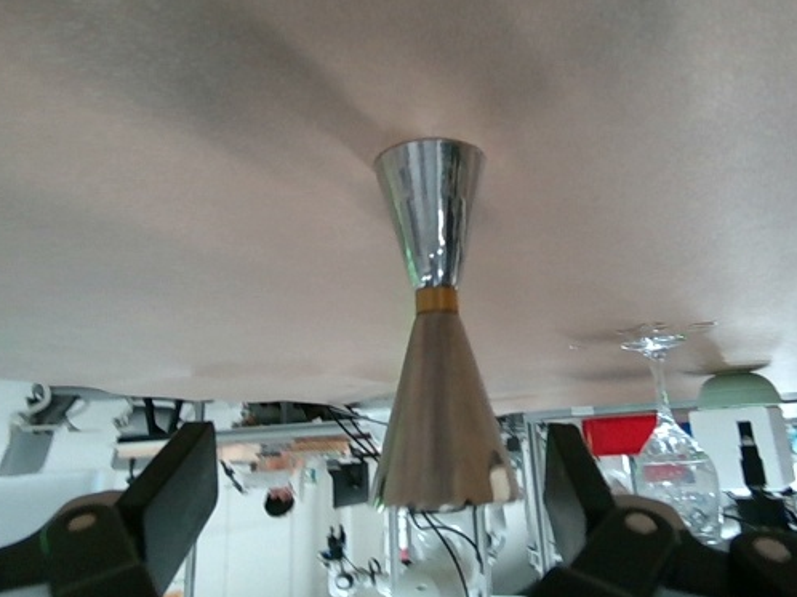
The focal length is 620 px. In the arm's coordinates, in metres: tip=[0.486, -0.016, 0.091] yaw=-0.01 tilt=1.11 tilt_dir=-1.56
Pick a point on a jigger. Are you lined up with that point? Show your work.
Jigger: pixel (437, 320)
Going straight down, the gripper lands at: (367, 132)
Gap right in the image ≈ 0.018 m
Gap up in the image ≈ -0.021 m
Image right, in the arm's axes = (cos(yaw), sin(yaw)) = (cos(-0.01), sin(-0.01)) = (1.000, -0.010)
Image up, in the arm's axes = (-sin(yaw), cos(yaw)) = (0.010, 1.000)
Move = gap right × image right + gap up × image up = 0.018 × (1.000, -0.010) + (-0.021) × (0.010, 1.000) = (0.018, -0.021) m
Target = tip + move = (0.486, -0.016) + (0.018, -0.021) = (0.504, -0.037) m
Length of the move = √(0.018² + (-0.021)²) = 0.028 m
Lined up (within 0.02 m)? 0.028 ≥ 0.02, so no
